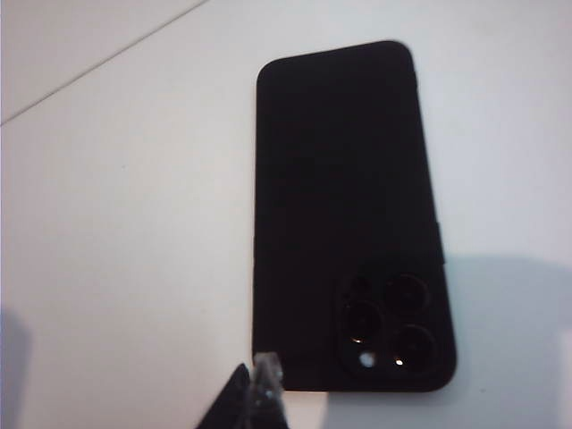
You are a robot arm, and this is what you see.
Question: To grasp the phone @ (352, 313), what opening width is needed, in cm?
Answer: 7.9 centimetres

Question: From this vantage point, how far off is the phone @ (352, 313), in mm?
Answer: 161 millimetres

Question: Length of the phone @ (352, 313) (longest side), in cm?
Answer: 16.1 centimetres

